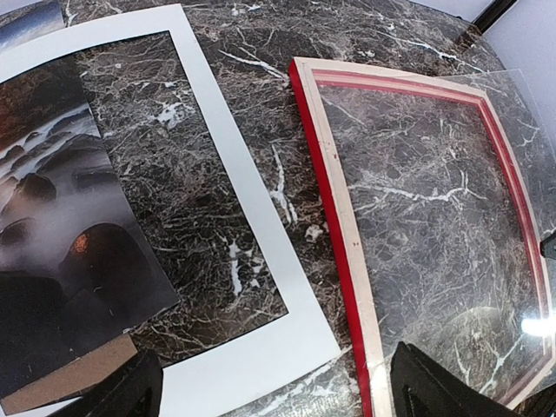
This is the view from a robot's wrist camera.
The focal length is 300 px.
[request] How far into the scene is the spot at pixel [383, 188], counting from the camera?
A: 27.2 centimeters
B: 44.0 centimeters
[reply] A
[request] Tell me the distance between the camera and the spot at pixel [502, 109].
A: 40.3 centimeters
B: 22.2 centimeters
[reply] A
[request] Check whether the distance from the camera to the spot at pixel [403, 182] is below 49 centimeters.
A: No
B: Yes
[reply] B
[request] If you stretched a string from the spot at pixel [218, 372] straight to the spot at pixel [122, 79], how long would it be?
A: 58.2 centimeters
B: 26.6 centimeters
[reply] B
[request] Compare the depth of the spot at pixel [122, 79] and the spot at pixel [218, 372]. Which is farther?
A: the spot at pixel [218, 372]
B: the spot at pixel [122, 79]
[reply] B
